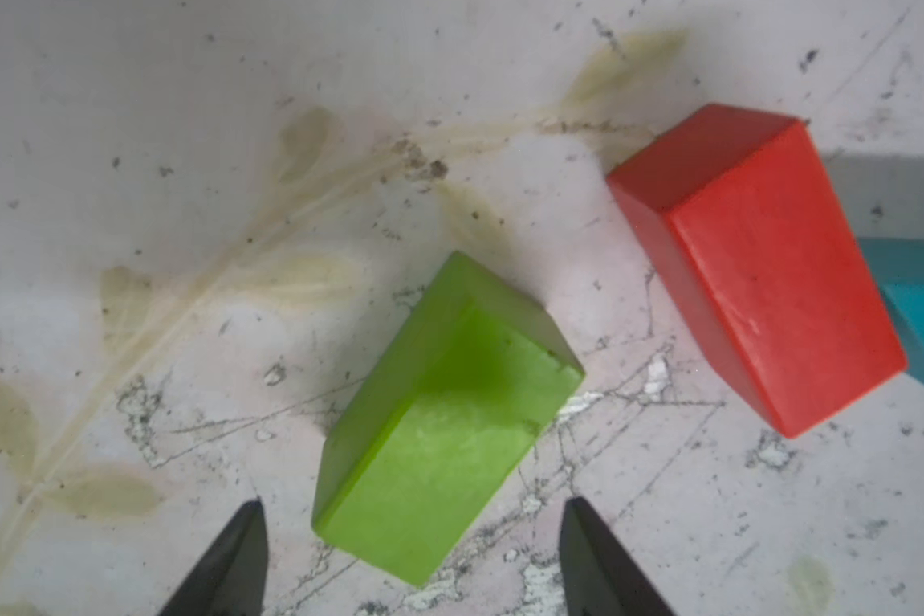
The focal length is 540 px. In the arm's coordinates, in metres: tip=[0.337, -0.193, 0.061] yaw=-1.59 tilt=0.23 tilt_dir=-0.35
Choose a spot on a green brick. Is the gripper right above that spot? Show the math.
Green brick: at (470, 384)
Where the gripper would land: (410, 466)
Error right in the image ≈ 0.012 m
Error up in the image ≈ 0.017 m
Image right, in the arm's axes = (cos(yaw), sin(yaw)) = (cos(-1.59), sin(-1.59)) = (-0.019, -1.000)
Image up, in the arm's axes = (-sin(yaw), cos(yaw)) = (1.000, -0.019)
Move = error right × image right + error up × image up = 0.012 × (-0.019, -1.000) + 0.017 × (1.000, -0.019) = (0.017, -0.012) m
Target = tip + move = (0.337, -0.193) + (0.017, -0.012) = (0.354, -0.205) m
Distance to move = √(0.017² + (-0.012)²) = 0.021 m
Lined up (within 0.02 m)? 0.021 ≥ 0.02, so no
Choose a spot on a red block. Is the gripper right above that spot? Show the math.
Red block: at (727, 203)
Where the gripper would land: (410, 466)
Error right in the image ≈ 0.059 m
Error up in the image ≈ 0.052 m
Image right, in the arm's axes = (cos(yaw), sin(yaw)) = (cos(-1.59), sin(-1.59)) = (-0.019, -1.000)
Image up, in the arm's axes = (-sin(yaw), cos(yaw)) = (1.000, -0.019)
Move = error right × image right + error up × image up = 0.059 × (-0.019, -1.000) + 0.052 × (1.000, -0.019) = (0.051, -0.060) m
Target = tip + move = (0.337, -0.193) + (0.051, -0.060) = (0.388, -0.253) m
Distance to move = √(0.051² + (-0.060)²) = 0.079 m
Lined up (within 0.02 m)? 0.079 ≥ 0.02, so no
